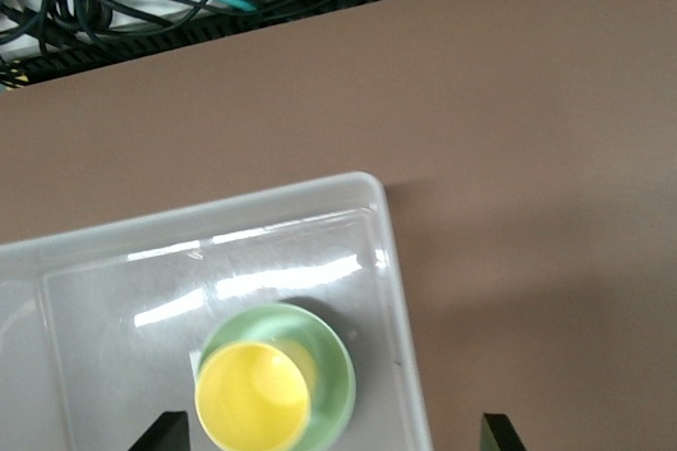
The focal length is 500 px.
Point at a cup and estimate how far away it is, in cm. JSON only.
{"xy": [276, 390], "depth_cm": 36.4}
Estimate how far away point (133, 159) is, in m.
0.42
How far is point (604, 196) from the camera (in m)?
0.39
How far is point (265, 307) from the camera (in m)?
0.39
